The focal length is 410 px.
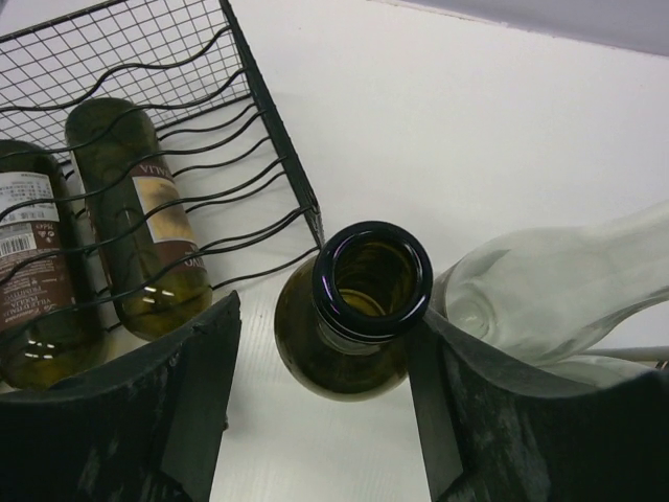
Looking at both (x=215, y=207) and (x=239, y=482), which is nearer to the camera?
(x=239, y=482)

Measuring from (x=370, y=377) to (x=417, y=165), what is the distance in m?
0.29

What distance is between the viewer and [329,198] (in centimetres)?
41.0

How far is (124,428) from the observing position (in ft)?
0.22

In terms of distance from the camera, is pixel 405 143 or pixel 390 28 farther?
pixel 390 28

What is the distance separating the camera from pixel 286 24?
1.526ft

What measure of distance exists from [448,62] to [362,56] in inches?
3.83

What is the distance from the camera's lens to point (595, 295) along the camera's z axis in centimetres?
17.5

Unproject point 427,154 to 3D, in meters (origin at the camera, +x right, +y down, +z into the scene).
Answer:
(0.093, -0.102, 0.425)

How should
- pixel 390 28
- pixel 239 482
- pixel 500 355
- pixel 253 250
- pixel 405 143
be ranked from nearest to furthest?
pixel 500 355 < pixel 239 482 < pixel 253 250 < pixel 405 143 < pixel 390 28

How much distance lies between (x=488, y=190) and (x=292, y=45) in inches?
10.58

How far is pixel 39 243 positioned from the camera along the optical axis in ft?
1.02

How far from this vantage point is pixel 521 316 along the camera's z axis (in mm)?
216

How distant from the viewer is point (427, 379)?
0.11 meters

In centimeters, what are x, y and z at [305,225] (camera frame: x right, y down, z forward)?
(-3.1, -2.7, 40.1)

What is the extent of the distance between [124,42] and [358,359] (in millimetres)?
463

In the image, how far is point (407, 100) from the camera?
441mm

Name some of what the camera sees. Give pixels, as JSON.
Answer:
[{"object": "clear bottle", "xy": [554, 294]}]
